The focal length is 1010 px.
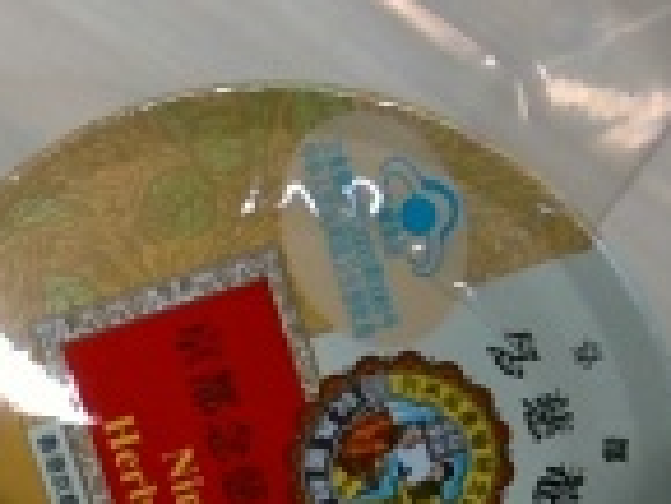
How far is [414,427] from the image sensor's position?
0.079 m

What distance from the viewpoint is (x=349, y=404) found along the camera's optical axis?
3.09 inches

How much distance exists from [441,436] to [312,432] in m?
0.010

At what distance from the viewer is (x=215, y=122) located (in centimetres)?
8.0

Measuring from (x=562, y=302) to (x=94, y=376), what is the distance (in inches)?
1.45

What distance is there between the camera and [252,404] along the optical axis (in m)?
0.077

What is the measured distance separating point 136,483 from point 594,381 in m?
0.037

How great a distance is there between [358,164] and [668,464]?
34mm

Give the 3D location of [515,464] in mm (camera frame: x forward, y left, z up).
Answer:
(81, -14, -17)

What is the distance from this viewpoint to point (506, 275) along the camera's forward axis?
82 mm

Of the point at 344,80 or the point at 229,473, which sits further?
the point at 344,80

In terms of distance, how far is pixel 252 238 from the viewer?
0.079m

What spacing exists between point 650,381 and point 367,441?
0.023 m

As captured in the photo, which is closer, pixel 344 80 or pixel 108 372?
pixel 108 372

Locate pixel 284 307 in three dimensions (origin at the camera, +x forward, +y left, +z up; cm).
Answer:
(7.9, 0.4, -0.4)

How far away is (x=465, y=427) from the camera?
8.0cm

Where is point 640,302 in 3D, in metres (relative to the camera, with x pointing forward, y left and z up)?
(0.084, -0.024, -0.004)

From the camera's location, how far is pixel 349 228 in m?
0.080

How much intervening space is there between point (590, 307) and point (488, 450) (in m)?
0.014

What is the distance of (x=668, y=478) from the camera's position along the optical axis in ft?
0.274
